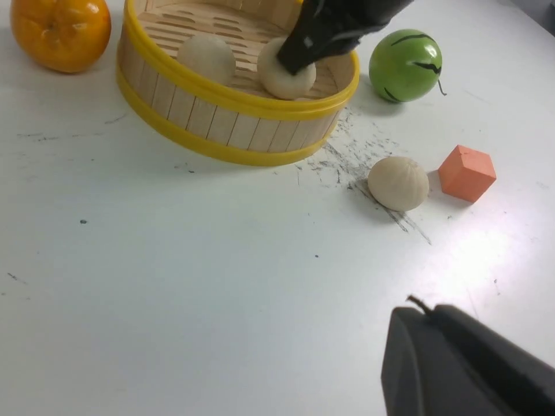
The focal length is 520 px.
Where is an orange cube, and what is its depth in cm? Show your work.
Pixel: (465, 171)
Edge pixels: (441, 165), (492, 182)
Size in pixels = √((492 - 441)² + (182 - 165)²) = 54 px
Physical size ≈ 4.9 cm
Distance from the camera = focal length · physical size / size in pixels = 520 · 4.9 / 54 = 47.2 cm
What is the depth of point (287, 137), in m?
0.443
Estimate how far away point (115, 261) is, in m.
0.354
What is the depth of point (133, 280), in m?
0.349
